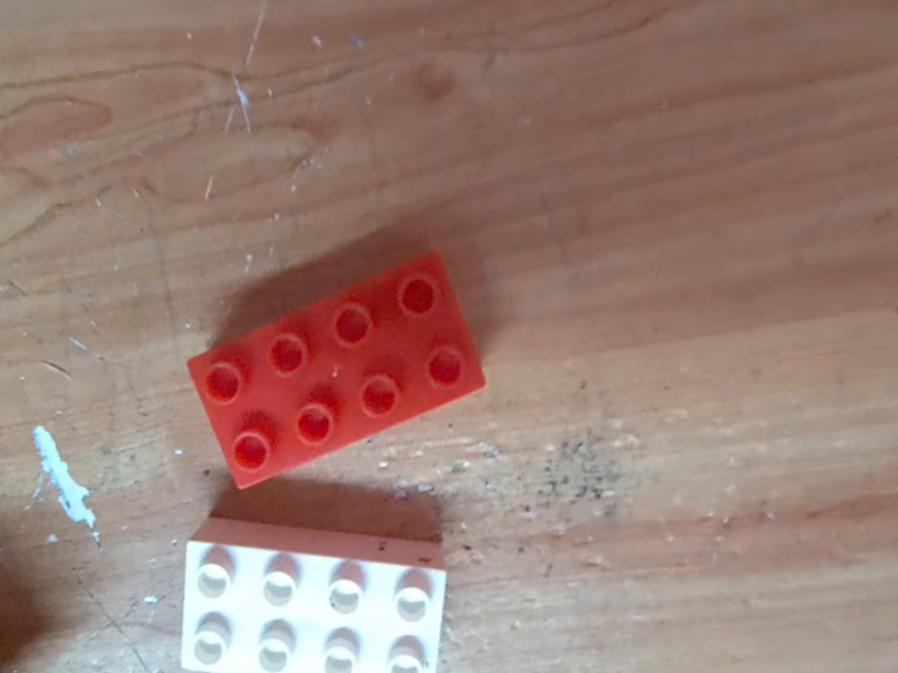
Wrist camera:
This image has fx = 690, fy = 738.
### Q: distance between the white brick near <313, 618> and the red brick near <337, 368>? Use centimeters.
Close to 5.8 cm.

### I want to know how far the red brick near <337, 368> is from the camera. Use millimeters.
I'd say 163 mm.

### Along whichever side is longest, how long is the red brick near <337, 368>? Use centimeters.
6.4 cm or so.

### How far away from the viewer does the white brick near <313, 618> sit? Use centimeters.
Approximately 17.1 cm.

